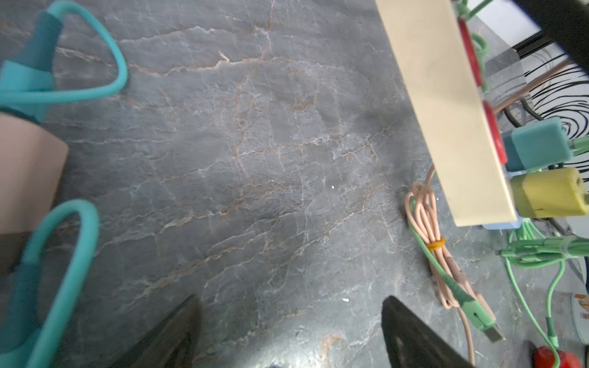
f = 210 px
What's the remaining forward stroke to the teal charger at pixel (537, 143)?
14.5 cm more.
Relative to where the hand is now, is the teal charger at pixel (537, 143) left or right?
Right, as far as I can tell.
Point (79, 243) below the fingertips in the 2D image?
No.
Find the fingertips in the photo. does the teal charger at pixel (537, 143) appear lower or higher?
The teal charger at pixel (537, 143) is higher in the photo.
